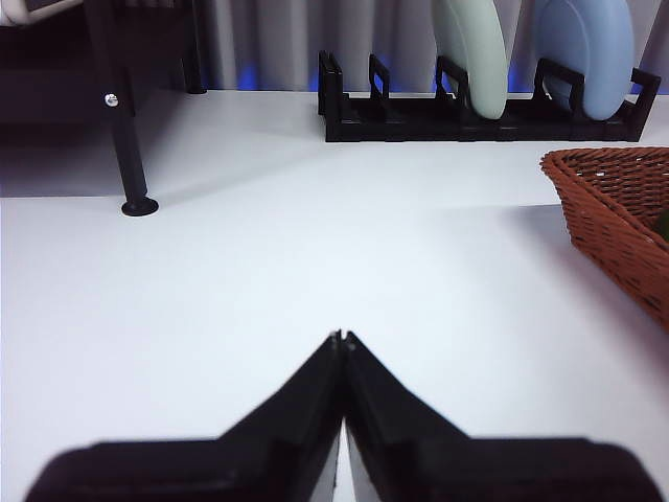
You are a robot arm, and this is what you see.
Input: Camera-to-spot at (363, 482) range?
Output: 9.5cm
Input: need distance the spot at (394, 451) to the spot at (92, 86)
Output: 35.3cm
Input: Could you estimate how far the spot at (199, 115) is from the camera?
Output: 60.1cm
